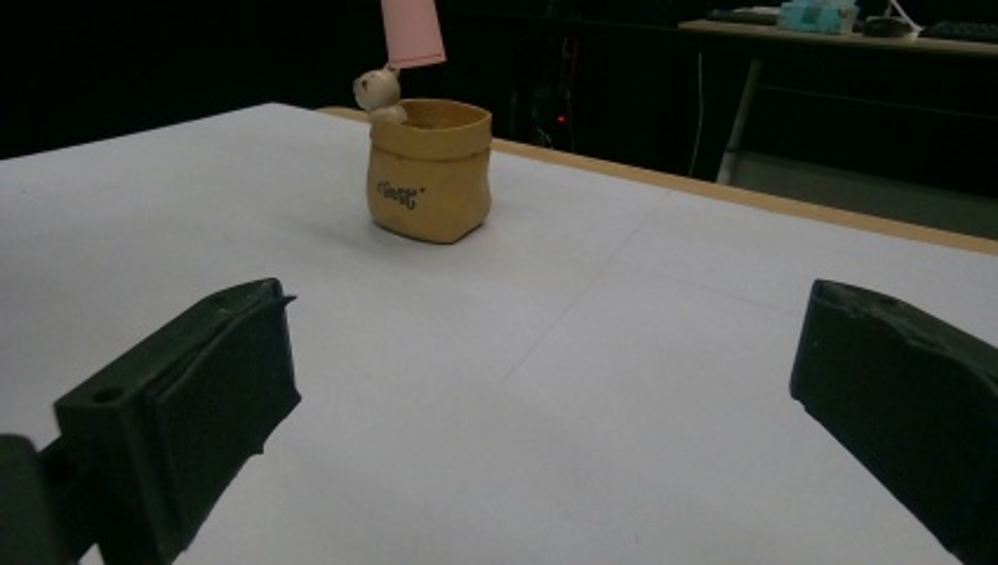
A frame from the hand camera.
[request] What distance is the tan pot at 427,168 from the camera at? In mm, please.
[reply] Around 310 millimetres.
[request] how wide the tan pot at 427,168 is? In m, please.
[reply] Approximately 0.077 metres.
